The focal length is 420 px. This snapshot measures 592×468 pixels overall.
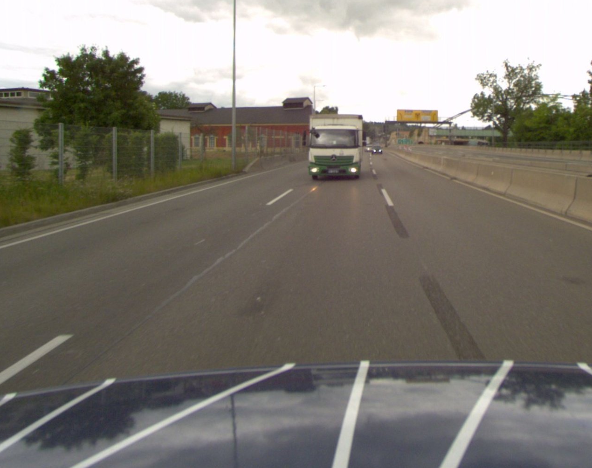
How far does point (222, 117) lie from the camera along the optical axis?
78.4 meters

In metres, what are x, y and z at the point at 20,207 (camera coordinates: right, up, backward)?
(-5.86, 0.70, -10.46)

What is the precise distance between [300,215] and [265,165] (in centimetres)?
1982

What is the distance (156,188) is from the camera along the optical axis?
15741mm

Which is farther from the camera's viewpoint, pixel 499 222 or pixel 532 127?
pixel 532 127

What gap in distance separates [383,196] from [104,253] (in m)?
7.91

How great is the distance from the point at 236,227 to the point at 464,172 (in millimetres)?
11237

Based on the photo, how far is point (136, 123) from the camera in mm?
29085

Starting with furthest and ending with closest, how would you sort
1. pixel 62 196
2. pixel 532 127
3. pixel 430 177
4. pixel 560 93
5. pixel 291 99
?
pixel 291 99, pixel 532 127, pixel 560 93, pixel 430 177, pixel 62 196

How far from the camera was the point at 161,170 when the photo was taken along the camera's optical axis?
68.1 feet

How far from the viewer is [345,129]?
723 inches

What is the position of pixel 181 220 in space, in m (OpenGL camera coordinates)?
(-2.54, 0.38, -10.49)

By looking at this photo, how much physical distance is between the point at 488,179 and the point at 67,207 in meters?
11.9

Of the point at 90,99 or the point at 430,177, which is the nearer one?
the point at 430,177

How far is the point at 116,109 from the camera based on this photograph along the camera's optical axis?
26.1m

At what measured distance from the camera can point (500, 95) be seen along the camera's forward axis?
214 ft

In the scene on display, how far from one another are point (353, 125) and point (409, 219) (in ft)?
38.2

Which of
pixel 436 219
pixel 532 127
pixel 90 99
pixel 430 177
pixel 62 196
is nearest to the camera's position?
pixel 436 219

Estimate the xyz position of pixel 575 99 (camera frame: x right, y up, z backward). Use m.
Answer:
(28.67, 13.24, -37.76)

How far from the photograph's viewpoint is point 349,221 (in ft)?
31.2

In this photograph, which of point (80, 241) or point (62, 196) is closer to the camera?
point (80, 241)

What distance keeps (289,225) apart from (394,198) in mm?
4079

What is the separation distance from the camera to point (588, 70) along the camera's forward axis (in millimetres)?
26349
